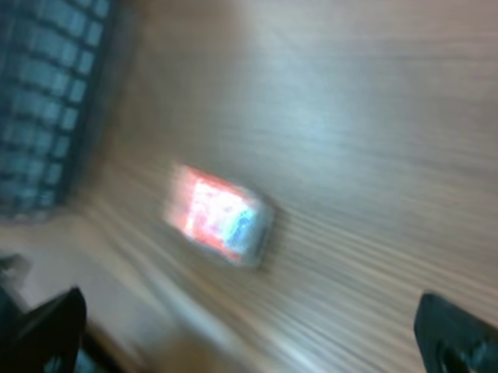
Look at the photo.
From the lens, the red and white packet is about 273 mm away.
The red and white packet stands 31 mm high.
